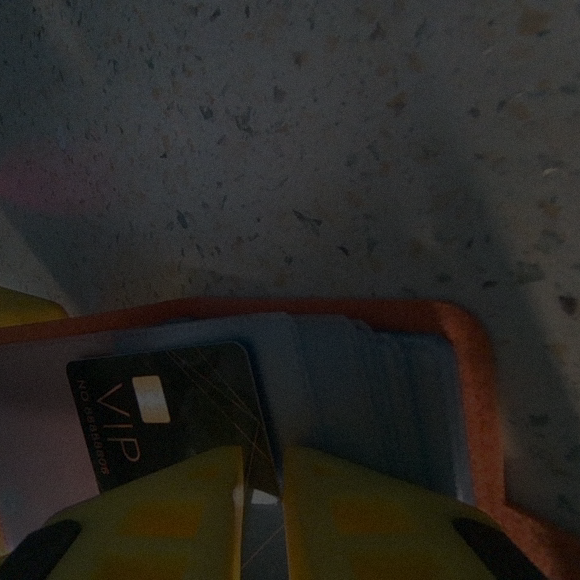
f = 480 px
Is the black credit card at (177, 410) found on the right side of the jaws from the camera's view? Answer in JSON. {"value": false}
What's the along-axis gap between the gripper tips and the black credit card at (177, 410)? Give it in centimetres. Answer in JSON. {"value_cm": 1.1}
